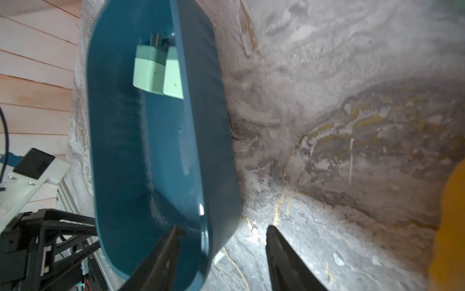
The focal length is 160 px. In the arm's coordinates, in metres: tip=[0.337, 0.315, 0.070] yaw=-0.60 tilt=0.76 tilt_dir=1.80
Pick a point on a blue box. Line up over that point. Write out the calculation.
Blue box: at (140, 151)
Spot straight below the gripper: (261, 209)
Offset right in the image ≈ -0.167 m
Offset up in the image ≈ 0.043 m
Image right, in the arm's axes = (cos(yaw), sin(yaw)) = (cos(-0.60), sin(-0.60)) = (0.825, -0.565)
Image up, in the arm's axes = (-sin(yaw), cos(yaw)) = (0.565, 0.825)
Move = offset right × image right + offset up × image up = -0.167 × (0.825, -0.565) + 0.043 × (0.565, 0.825) = (-0.113, 0.130) m
Target = tip + move = (0.337, 0.315) + (-0.113, 0.130) = (0.224, 0.445) m
Length of the move = √((-0.113)² + 0.130²) = 0.172 m
Lined up before the move (within 0.02 m)? 0.172 ≥ 0.02, so no
